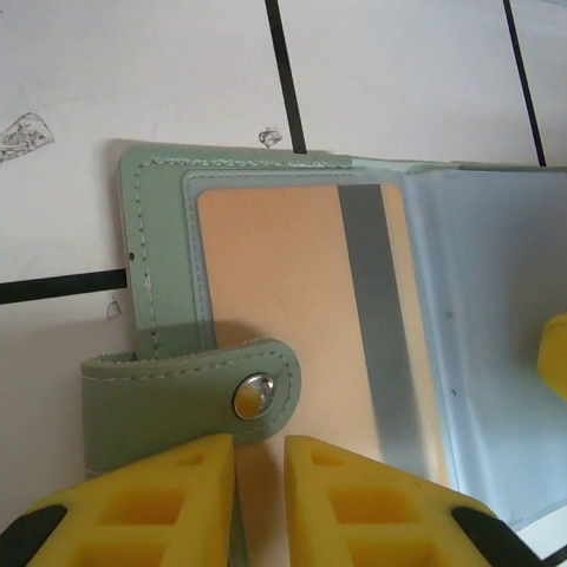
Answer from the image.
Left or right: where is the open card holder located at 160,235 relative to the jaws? Left
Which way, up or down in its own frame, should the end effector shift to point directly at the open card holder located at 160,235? Up
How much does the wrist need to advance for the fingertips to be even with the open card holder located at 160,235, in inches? 0.8 in
